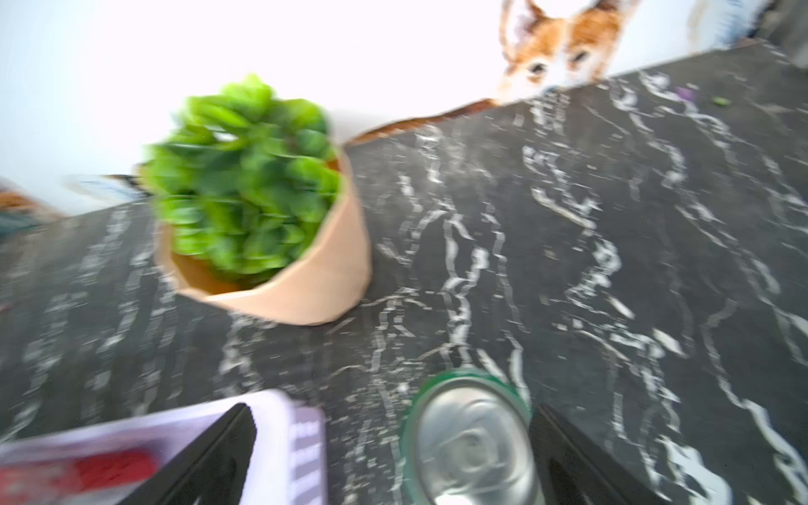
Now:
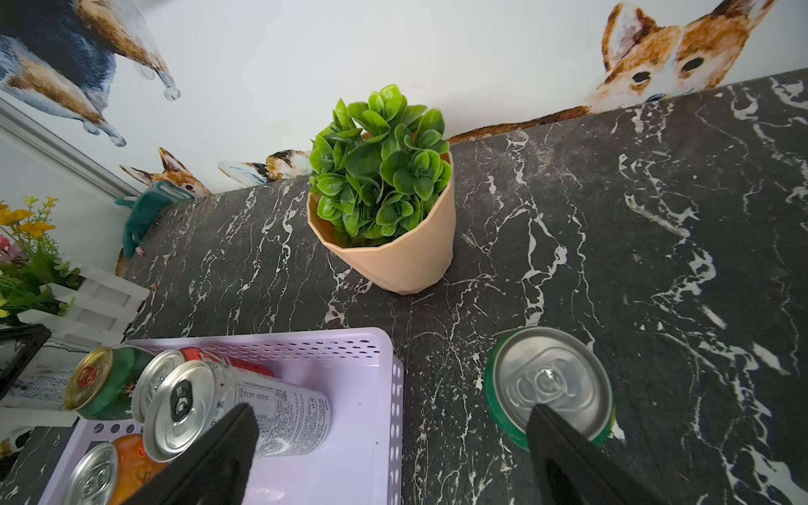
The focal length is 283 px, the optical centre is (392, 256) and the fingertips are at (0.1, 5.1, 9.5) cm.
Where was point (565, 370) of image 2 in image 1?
[489, 431]
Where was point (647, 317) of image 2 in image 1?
[565, 316]
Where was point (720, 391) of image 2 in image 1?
[633, 383]
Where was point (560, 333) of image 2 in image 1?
[481, 378]
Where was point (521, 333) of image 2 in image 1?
[441, 385]
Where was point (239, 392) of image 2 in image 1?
out of view
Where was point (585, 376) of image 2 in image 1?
[512, 433]
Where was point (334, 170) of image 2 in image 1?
[187, 189]
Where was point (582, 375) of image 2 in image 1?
[508, 433]
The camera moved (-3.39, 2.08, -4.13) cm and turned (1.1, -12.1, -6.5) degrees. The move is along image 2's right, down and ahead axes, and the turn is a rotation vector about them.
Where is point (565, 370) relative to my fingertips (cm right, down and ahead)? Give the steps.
Match in image 1: (489, 431)
Lens distortion: small
Corrected for the turn = (489, 431) rotated by (-1.1, 12.1, 6.5) degrees = (540, 471)
Shift in y = 471 − 370 = 101 px
Pixels from centre = 471 − 256 = 215 px
Depth = (focal length × move down − pixels from centre × move ahead) ÷ shift = (283 × 2.08 − 215 × (-4.13)) ÷ 101 = (588.64 − (-887.95)) ÷ 101 = 1476.59 ÷ 101 = 14.6 cm
Right of the camera ≈ 8.9 cm
Down from the camera ≈ 5.6 cm
From the fingertips = (right, down, depth) − fingertips = (8.9, 5.6, 14.6) − (0.1, 5.1, 9.5) = (8.8, 0.5, 5.1) cm
Between the fingers? no
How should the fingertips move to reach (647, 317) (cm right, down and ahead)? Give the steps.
Match in image 1: (565, 316)
Lens distortion: small
Corrected for the turn = (565, 316) rotated by (-1.1, 12.1, 6.5) degrees = (652, 359)
Shift in y = 359 − 317 = 42 px
Pixels from centre = 359 − 256 = 103 px
Depth = (focal length × move down − pixels from centre × move ahead) ÷ shift = (283 × 2.08 − 103 × (-4.13)) ÷ 42 = (588.64 − (-425.39)) ÷ 42 = 1014.03 ÷ 42 = 24.1 cm
Right of the camera ≈ 21.9 cm
Down from the camera ≈ 4.9 cm
From the fingertips = (right, down, depth) − fingertips = (21.9, 4.9, 24.1) − (0.1, 5.1, 9.5) = (21.8, -0.2, 14.6) cm
Between the fingers? no
